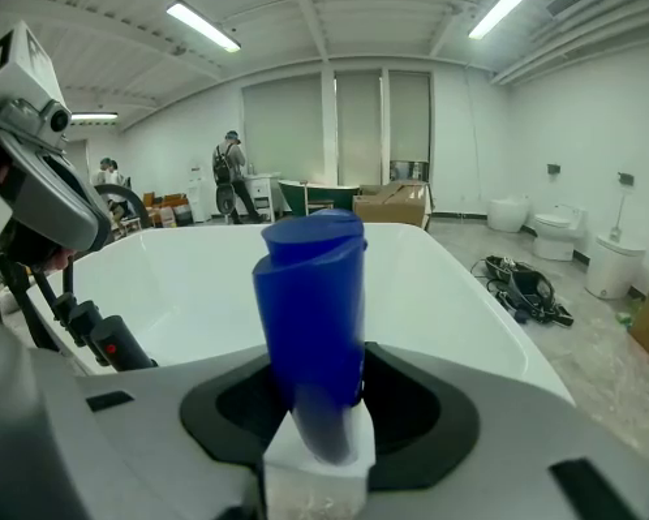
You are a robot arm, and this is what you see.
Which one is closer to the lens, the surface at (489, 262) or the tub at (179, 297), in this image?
tub at (179, 297)
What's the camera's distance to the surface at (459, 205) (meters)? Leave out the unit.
3.080
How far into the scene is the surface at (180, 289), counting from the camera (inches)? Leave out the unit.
36.3
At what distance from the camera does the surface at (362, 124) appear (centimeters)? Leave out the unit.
298.1
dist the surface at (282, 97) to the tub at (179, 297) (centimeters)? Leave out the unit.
381.2
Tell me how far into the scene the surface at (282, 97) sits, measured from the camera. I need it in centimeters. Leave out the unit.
298.3
